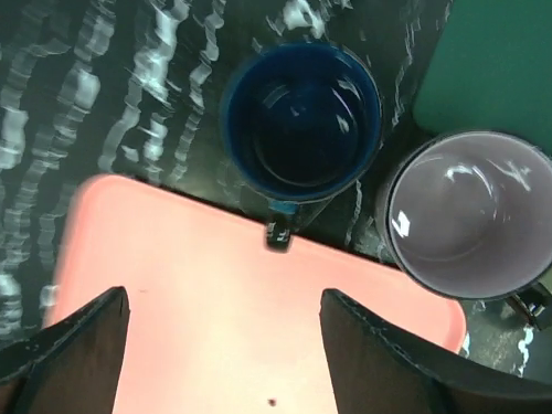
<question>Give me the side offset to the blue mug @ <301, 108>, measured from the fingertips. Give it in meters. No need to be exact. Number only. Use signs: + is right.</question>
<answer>0.06</answer>
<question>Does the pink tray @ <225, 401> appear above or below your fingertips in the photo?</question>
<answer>below</answer>
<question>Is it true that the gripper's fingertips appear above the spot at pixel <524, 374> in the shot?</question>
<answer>yes</answer>
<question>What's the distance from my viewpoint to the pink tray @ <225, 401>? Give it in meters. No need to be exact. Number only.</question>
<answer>0.35</answer>
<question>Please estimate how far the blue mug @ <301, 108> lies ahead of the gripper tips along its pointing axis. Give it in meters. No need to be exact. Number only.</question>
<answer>0.19</answer>
